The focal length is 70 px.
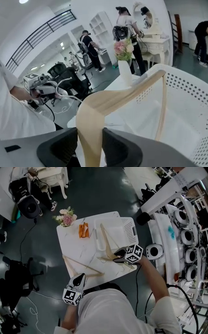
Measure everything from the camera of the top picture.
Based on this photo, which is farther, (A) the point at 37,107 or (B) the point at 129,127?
(A) the point at 37,107

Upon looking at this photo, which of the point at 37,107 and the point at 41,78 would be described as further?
the point at 37,107

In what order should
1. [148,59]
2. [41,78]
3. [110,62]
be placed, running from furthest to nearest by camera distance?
[110,62]
[148,59]
[41,78]

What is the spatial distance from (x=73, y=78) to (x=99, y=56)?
213.8 cm

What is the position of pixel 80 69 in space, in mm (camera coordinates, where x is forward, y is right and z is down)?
(3756, -1326, -844)

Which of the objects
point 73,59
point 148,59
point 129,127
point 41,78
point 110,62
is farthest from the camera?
point 73,59

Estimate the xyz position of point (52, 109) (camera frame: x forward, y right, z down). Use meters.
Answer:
(2.034, -1.958, 0.969)

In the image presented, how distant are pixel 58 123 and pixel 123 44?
2177mm

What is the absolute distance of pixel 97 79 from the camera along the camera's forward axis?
2379mm

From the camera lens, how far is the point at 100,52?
251.7 cm

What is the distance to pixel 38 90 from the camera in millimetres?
205

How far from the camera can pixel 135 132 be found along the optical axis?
0.270 metres

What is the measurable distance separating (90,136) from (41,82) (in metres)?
0.323

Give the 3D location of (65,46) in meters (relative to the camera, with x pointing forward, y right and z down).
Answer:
(3.576, -2.259, -2.321)

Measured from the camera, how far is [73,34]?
338.1 centimetres

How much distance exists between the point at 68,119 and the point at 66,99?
91.6 cm

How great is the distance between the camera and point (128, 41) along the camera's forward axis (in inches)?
13.77

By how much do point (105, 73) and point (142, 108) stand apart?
2221 millimetres

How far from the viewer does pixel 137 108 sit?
362mm

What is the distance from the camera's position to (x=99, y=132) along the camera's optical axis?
9.6 centimetres

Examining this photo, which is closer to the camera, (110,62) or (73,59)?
(110,62)

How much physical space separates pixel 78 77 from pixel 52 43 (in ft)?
12.710

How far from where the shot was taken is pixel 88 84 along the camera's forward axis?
1.505m
